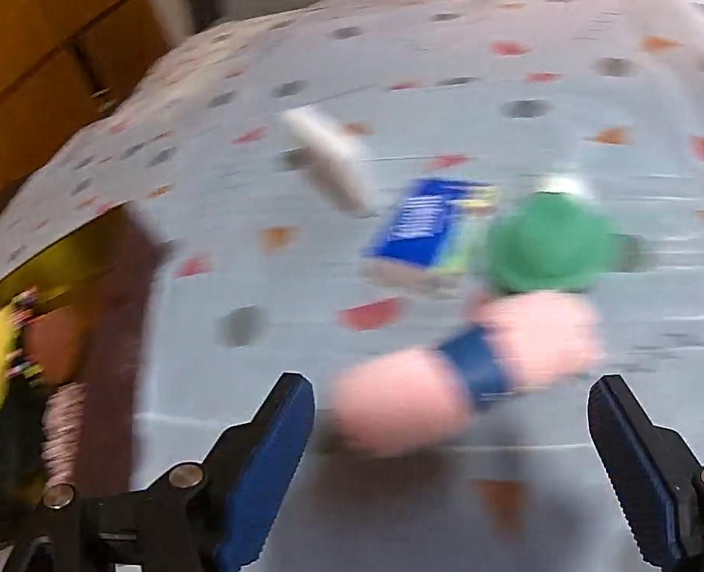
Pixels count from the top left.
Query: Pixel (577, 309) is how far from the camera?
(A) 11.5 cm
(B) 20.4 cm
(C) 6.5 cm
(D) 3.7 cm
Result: (B) 20.4 cm
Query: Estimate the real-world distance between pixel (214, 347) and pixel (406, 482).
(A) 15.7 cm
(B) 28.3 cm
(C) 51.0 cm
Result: (A) 15.7 cm
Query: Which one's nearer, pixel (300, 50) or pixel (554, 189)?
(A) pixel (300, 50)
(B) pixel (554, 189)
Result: (B) pixel (554, 189)
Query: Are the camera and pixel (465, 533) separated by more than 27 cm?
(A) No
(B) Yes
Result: (A) No
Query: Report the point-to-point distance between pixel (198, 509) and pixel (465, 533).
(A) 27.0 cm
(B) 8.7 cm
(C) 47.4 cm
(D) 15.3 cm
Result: (D) 15.3 cm
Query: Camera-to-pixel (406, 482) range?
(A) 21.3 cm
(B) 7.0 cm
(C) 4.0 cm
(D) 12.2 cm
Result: (A) 21.3 cm
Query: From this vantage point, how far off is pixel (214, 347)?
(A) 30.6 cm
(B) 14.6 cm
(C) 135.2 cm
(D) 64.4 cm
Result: (A) 30.6 cm
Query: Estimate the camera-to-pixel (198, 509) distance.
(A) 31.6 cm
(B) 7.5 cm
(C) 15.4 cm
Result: (B) 7.5 cm
